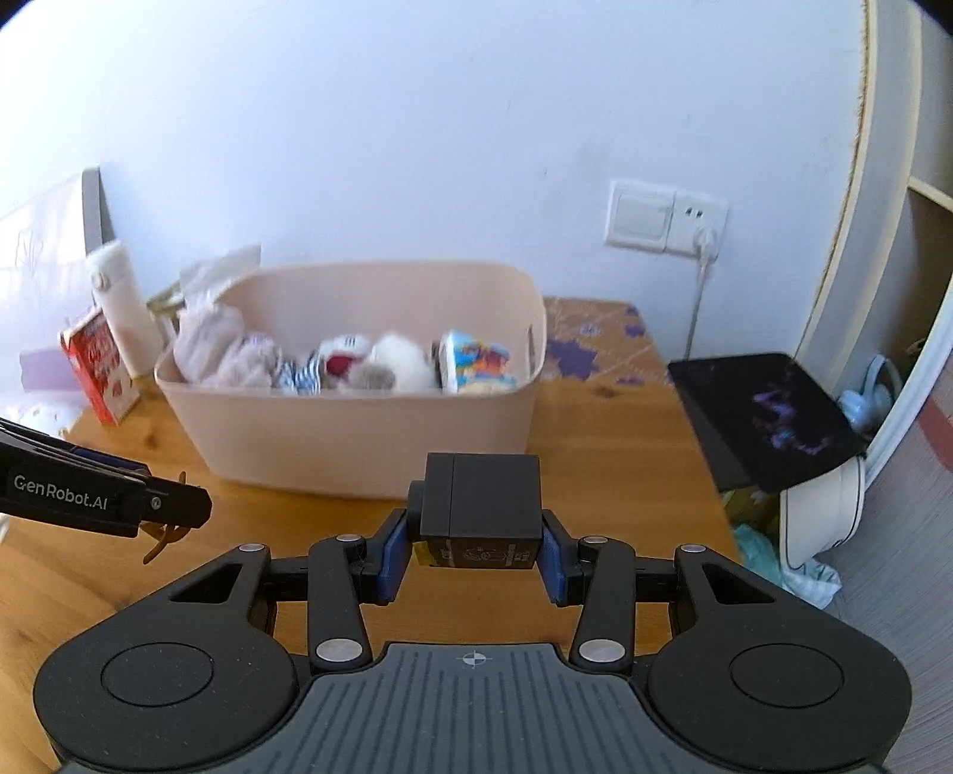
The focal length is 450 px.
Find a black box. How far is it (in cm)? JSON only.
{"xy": [481, 514], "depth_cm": 11.3}
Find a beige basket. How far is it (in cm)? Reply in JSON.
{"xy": [329, 445], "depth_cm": 27.8}
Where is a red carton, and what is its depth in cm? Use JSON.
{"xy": [111, 390], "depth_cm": 38.2}
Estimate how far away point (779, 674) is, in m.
0.04
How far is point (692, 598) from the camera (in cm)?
6.6
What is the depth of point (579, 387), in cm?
44.2
